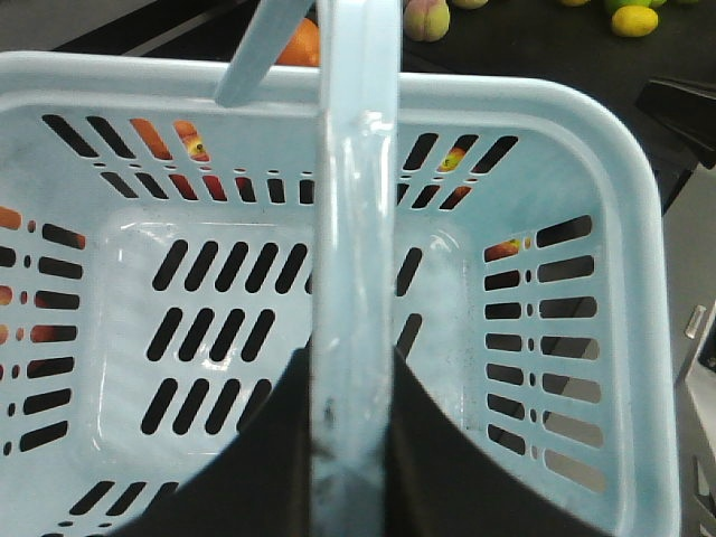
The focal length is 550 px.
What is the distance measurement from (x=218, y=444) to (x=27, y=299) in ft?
0.420

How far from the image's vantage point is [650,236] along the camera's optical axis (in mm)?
203

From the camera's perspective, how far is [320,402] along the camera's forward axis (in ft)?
0.274

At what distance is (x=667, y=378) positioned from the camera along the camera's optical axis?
0.643ft

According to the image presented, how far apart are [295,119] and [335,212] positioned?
13.9cm

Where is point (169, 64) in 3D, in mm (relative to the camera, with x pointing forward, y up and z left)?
(205, 67, 62)

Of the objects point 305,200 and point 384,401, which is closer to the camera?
point 384,401

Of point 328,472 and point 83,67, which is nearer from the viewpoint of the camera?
point 328,472

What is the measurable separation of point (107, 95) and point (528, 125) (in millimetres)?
161

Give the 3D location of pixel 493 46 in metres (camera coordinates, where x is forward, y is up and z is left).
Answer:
(0.865, 0.311, -0.240)

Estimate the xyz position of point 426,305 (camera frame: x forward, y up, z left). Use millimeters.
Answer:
(334, -36, -53)

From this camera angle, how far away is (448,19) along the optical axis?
0.846 m

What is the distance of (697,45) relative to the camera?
0.859 meters

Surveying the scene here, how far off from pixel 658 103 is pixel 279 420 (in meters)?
0.412

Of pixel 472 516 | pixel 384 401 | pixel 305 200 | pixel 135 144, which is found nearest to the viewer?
pixel 472 516

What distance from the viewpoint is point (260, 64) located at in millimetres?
175

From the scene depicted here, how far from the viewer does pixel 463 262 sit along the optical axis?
0.340 m

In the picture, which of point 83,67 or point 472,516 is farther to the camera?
point 83,67

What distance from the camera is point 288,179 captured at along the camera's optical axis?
11.18 inches

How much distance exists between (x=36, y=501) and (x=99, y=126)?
17.6cm

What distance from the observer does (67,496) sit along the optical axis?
280mm

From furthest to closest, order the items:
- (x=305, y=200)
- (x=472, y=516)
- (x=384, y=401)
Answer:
(x=305, y=200), (x=384, y=401), (x=472, y=516)
